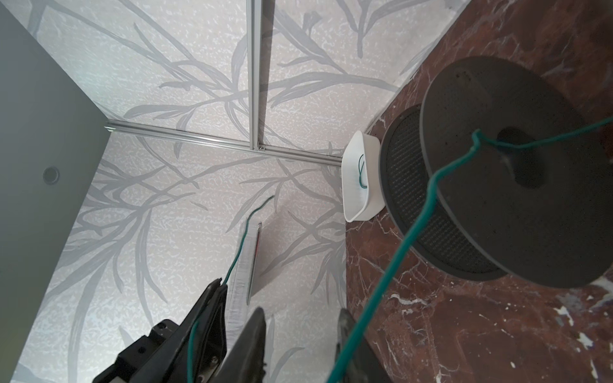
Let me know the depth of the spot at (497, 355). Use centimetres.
28.7
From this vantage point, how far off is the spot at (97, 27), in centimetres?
50.2
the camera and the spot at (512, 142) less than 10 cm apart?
No
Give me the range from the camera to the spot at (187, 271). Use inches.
28.7
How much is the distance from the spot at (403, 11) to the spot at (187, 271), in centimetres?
89.8
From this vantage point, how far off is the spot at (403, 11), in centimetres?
45.8
